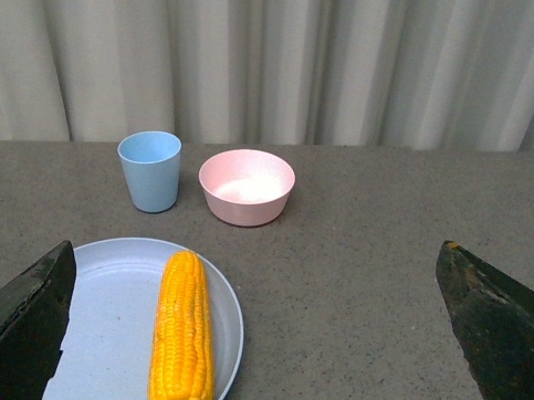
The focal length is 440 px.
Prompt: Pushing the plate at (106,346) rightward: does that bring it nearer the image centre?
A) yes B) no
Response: A

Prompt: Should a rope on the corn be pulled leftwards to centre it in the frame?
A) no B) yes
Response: A

